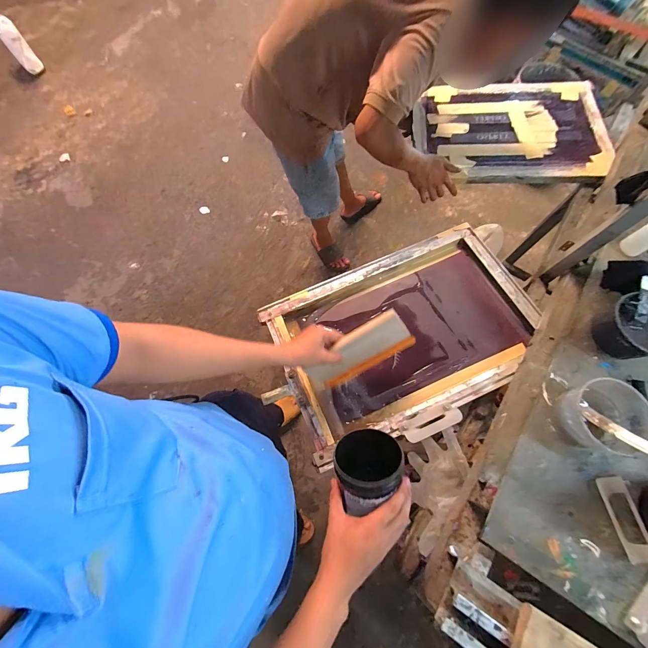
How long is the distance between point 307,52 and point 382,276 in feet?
1.790

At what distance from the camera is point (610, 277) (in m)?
0.588

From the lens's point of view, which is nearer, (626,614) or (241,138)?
(626,614)

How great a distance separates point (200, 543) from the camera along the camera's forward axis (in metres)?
0.259

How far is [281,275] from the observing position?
164.7 cm

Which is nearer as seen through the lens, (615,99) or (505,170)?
(505,170)

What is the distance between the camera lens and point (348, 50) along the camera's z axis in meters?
0.712

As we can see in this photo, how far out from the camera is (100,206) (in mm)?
1650

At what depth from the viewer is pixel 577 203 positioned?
2.824 feet

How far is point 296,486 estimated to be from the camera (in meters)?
1.278

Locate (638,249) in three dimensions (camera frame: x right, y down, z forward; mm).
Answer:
(623, -147, 621)

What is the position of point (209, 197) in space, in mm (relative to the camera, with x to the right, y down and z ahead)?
(-634, -701, 1731)

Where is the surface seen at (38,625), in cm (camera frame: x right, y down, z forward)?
(-14.4, 15.3, 15.9)

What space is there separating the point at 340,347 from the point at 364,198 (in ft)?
4.129

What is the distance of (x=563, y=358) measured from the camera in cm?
58.7

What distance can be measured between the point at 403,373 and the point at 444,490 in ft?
0.783

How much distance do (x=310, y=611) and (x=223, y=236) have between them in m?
1.617

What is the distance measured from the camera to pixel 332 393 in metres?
0.699

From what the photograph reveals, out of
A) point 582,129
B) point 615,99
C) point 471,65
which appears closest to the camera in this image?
point 582,129

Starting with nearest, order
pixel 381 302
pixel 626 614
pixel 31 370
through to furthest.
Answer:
pixel 31 370
pixel 626 614
pixel 381 302

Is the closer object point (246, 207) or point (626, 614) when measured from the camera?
point (626, 614)

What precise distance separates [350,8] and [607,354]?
854 millimetres

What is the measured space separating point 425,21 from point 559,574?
966 mm
